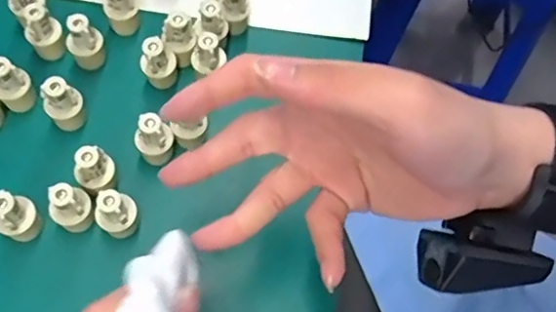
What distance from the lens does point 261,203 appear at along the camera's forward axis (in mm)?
275

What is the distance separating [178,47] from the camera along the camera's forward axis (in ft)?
1.277

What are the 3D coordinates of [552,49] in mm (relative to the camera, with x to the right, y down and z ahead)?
(605, -235, 1245)

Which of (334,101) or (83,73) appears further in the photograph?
(83,73)

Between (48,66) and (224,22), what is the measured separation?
12.9 cm

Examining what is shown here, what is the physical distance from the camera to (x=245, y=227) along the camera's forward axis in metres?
0.273

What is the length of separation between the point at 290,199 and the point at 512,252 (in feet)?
0.377

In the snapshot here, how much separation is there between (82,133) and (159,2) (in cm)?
12.1

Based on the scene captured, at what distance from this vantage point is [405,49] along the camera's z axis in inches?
50.49

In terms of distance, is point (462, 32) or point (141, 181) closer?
point (141, 181)

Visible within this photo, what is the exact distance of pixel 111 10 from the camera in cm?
39.9

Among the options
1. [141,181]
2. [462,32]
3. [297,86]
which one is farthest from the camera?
[462,32]

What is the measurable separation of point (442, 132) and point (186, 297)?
0.126m

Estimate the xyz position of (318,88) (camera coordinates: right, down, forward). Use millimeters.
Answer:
(16, -26, 219)

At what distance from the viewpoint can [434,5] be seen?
1.257 m

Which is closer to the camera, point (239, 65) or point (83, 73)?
point (239, 65)

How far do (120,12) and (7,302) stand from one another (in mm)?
206

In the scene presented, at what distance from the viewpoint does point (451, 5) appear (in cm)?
124.8

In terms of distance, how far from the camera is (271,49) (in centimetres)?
43.6

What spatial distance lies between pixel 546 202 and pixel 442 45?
1085 millimetres

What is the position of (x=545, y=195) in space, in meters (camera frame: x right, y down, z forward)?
(0.120, 0.018, 0.253)

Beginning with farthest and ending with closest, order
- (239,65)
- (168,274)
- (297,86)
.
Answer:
1. (239,65)
2. (168,274)
3. (297,86)

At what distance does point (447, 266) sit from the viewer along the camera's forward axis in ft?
0.907
